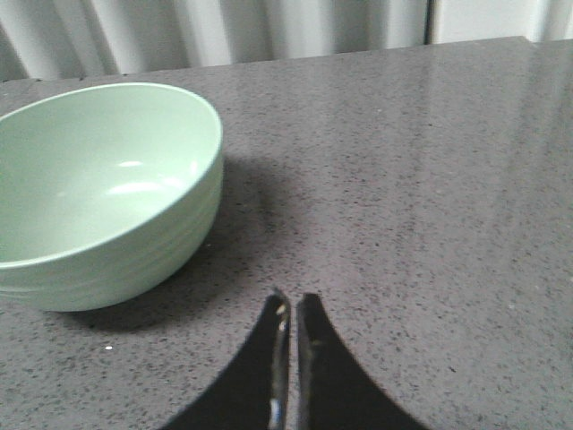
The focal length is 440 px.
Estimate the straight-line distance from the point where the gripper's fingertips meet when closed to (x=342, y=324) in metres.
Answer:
0.172

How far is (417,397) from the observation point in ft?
0.791

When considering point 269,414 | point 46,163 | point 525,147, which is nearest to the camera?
point 269,414

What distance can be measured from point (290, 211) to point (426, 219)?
10.9cm

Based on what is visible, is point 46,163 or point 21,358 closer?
point 21,358

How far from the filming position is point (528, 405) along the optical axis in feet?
0.761

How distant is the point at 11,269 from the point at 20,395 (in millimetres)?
97

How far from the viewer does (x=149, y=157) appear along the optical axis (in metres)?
0.385

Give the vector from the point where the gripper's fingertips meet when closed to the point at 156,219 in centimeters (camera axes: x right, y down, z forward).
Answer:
(-7.3, -2.4, 11.8)

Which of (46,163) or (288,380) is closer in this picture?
(288,380)

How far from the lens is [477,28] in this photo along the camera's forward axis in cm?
56.7

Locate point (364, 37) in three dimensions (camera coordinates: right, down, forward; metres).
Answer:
(0.104, -0.233, 0.611)

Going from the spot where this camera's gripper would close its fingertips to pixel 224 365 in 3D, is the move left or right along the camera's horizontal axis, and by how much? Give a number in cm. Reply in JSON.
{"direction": "left", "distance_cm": 4.0}

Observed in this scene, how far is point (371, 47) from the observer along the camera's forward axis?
2.021ft

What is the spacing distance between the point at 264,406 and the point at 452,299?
0.245 meters

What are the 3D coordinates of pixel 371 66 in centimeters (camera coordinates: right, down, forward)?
(10.3, -17.6, 55.8)

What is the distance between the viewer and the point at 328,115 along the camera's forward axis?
18.88 inches

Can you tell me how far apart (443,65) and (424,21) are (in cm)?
8.4

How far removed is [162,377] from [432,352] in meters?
0.161

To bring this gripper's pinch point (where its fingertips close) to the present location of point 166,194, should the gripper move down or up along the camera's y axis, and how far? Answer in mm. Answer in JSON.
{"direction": "up", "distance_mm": 41}

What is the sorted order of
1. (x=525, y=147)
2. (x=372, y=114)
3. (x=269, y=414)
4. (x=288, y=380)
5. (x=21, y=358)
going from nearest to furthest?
(x=269, y=414)
(x=288, y=380)
(x=21, y=358)
(x=525, y=147)
(x=372, y=114)

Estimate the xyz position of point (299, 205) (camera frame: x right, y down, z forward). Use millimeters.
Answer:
(8, 0, 372)

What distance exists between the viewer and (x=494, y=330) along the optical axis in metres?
0.266

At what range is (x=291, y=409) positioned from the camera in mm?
105

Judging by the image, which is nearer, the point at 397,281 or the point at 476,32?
the point at 397,281

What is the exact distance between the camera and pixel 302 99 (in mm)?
512

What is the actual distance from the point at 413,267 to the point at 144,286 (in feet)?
0.592
